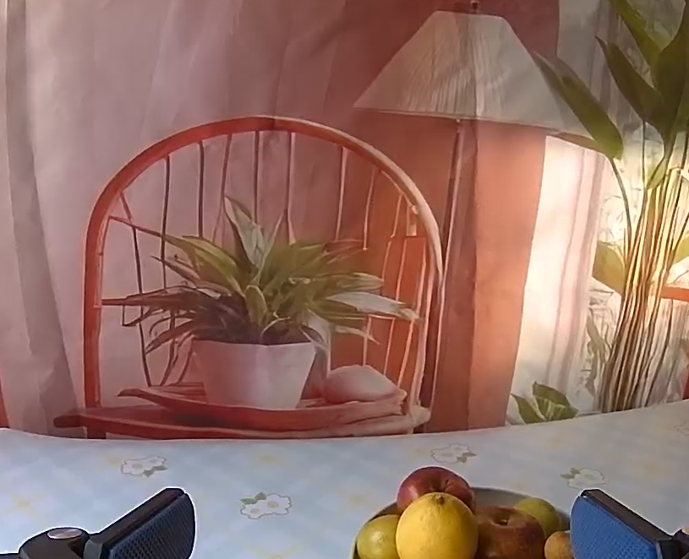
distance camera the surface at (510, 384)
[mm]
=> 794 mm
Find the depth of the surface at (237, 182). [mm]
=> 656 mm
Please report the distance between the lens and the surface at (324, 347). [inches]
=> 28.4 in
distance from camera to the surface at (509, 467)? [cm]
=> 59.0 cm
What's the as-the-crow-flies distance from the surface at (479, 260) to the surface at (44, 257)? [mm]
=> 495 mm
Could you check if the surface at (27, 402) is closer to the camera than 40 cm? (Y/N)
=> N
